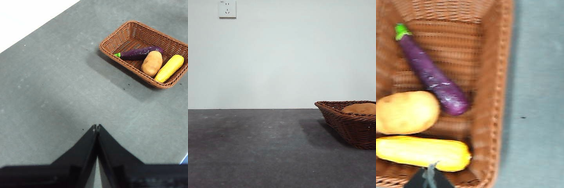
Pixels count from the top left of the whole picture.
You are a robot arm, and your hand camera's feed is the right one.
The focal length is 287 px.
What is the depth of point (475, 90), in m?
0.434
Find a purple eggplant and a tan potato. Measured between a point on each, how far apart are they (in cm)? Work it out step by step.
Purple eggplant: pixel (429, 74), depth ≈ 39.4 cm
Tan potato: pixel (405, 112), depth ≈ 36.7 cm
Difference across the image ≈ 6.1 cm
Depth difference = 39.4 - 36.7 = 2.7 cm
Straight-line distance = √(difference across the image² + depth difference²) = √(6.1² + 2.7²) = 6.7 cm
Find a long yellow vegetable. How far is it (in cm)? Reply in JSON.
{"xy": [421, 152], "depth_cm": 37.5}
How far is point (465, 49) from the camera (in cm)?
45.1
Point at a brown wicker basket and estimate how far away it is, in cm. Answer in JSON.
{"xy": [414, 4], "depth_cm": 43.6}
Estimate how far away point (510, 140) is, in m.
0.423
